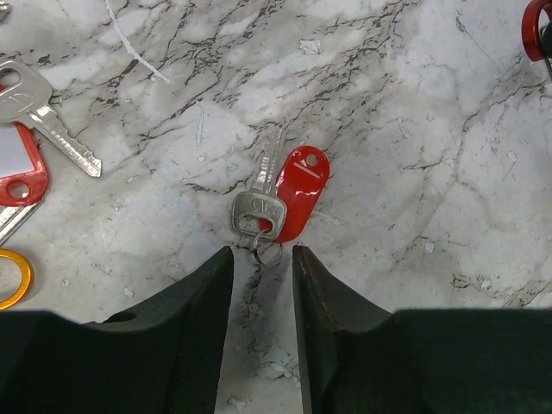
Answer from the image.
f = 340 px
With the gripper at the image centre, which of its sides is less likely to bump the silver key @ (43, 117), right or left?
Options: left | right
right
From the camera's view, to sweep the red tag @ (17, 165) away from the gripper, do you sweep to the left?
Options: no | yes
yes
